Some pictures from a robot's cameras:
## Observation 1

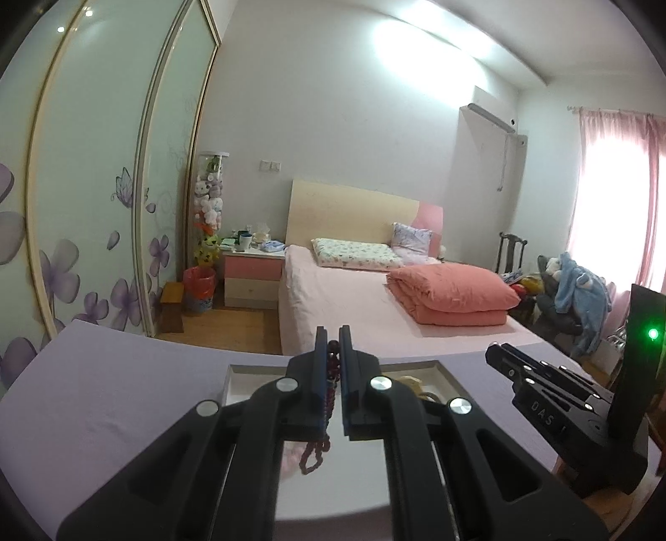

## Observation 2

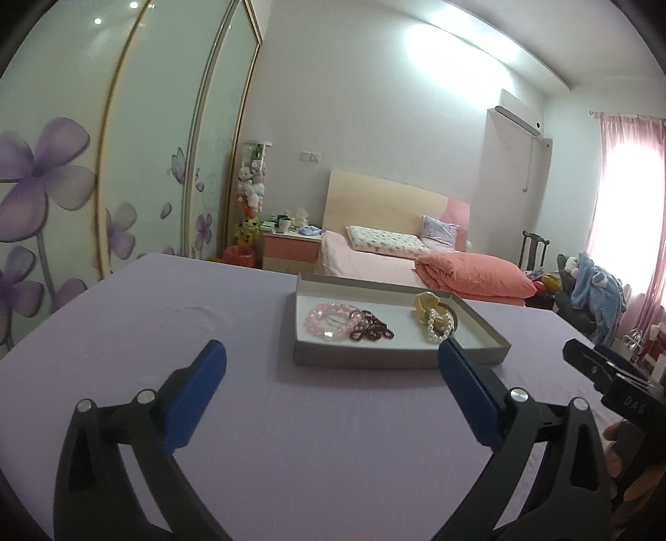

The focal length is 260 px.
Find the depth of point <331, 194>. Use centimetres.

About 220cm

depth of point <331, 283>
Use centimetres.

About 47cm

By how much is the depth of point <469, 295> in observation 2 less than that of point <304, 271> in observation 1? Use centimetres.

38cm

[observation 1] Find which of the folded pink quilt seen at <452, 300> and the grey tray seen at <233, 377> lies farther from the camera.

The folded pink quilt

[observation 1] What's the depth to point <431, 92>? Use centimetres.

About 199cm

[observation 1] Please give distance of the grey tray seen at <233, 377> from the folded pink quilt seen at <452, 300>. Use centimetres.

About 112cm

